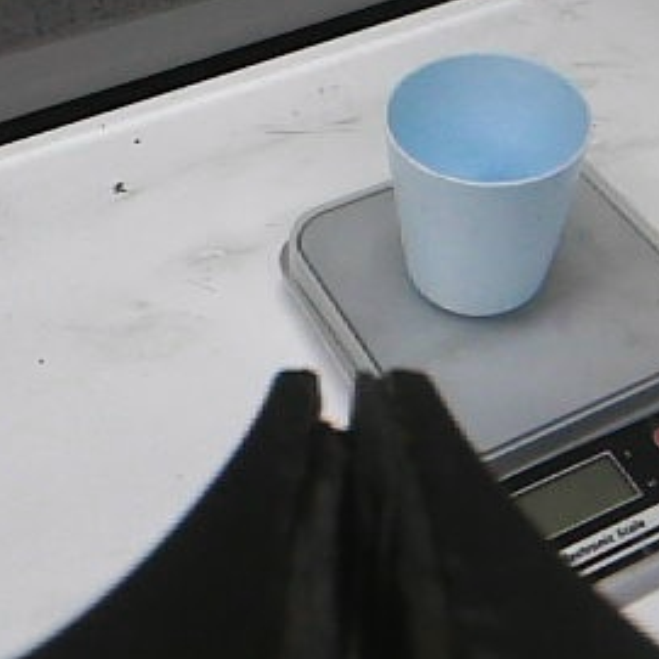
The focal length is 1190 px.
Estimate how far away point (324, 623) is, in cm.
7.8
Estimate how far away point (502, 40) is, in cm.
66.8
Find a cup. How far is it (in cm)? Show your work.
Position in the image: (489, 130)
Edges: (488, 54), (488, 314)
Apparent span = 314 − 54 = 260 px
Physical span ≈ 9.9 cm
Distance from the camera = focal length × physical span / apparent span = 1190 × 9.9 / 260 = 45.3 cm
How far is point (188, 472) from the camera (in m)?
0.46
